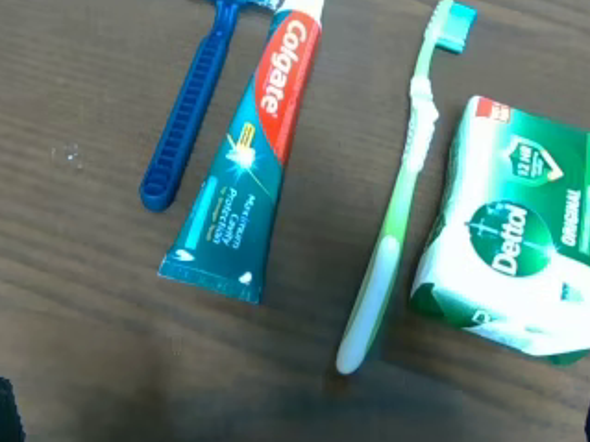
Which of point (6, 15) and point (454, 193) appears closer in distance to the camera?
point (454, 193)

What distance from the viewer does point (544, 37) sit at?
0.28m

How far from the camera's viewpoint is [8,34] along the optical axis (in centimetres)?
25.2

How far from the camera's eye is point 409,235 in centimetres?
22.5

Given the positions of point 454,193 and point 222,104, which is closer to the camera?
point 454,193

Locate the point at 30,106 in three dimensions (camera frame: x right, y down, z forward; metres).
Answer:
(-0.105, -0.046, 0.235)

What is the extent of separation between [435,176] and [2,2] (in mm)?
203

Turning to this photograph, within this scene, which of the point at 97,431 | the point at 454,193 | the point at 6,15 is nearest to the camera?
the point at 97,431

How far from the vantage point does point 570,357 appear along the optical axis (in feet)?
0.63

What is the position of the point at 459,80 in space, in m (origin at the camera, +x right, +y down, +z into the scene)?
(0.073, -0.063, 0.265)

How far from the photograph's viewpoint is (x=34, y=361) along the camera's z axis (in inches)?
7.42

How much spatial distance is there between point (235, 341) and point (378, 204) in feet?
0.25

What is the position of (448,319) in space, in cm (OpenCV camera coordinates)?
(5.0, 3.1, 19.6)

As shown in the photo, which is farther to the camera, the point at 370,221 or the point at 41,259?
the point at 370,221

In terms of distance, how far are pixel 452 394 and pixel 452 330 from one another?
2.2cm

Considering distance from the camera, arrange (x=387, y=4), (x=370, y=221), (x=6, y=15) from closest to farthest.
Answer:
(x=370, y=221) → (x=6, y=15) → (x=387, y=4)

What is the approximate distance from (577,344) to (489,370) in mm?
30

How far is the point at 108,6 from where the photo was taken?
266 mm

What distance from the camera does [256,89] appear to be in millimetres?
229

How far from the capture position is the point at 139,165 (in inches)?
8.94

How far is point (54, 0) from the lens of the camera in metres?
0.26

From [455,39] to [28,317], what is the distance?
0.687 ft

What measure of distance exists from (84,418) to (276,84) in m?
0.14
